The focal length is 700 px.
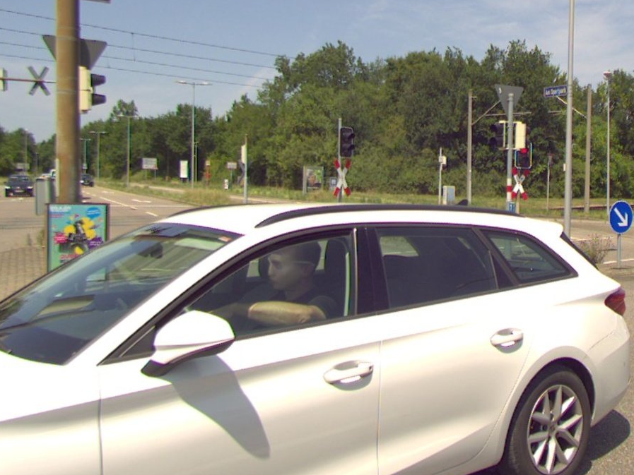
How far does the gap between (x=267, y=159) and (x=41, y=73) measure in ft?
152

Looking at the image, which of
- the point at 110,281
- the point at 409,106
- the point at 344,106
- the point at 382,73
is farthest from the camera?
the point at 382,73

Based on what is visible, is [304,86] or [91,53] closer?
[91,53]

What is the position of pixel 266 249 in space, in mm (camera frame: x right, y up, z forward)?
(-189, -42, 2824)

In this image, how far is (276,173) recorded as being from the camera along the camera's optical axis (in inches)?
3014

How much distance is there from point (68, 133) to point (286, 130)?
66.0 m

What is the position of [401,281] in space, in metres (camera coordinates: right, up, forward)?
(0.56, -0.28, 4.63)

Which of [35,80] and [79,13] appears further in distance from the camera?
[35,80]

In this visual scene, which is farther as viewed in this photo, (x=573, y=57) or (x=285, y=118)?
(x=285, y=118)

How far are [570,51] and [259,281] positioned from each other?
36.0 ft

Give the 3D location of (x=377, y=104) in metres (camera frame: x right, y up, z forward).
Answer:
(6.58, 13.72, 74.11)

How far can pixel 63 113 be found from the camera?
8519mm

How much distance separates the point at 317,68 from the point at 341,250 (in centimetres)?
7875

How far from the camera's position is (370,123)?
65655 mm

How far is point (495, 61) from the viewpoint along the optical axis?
200ft

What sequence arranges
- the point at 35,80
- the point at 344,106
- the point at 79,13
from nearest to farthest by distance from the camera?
the point at 79,13 < the point at 35,80 < the point at 344,106

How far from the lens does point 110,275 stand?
338 centimetres

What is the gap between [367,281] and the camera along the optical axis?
15.4 ft

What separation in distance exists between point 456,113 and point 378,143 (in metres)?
11.1

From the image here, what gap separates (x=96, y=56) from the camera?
1066cm

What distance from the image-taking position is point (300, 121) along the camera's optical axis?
72.4 metres

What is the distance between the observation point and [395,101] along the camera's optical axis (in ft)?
230

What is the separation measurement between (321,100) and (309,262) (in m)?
73.0
